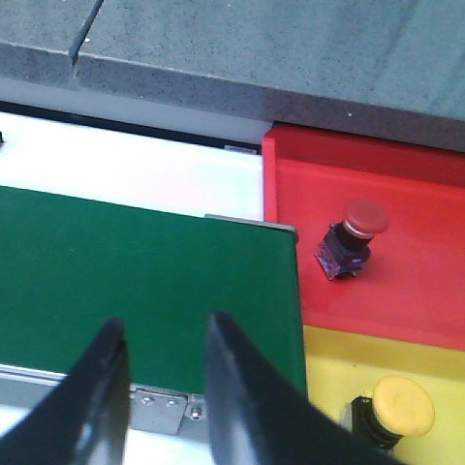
> If the photo is revealed on screen with an upward wipe, which of the yellow cap at [402, 406] or the red-capped button at [365, 217] shows up first?
the yellow cap
> Sorting the image centre and the yellow cap at [402, 406] by x descending, which comes first, the object or the centre?
the object
> Should a stitched panorama frame go on the left or right edge to reveal more space on the red-capped button at [365, 217]'s side of the gripper?
right
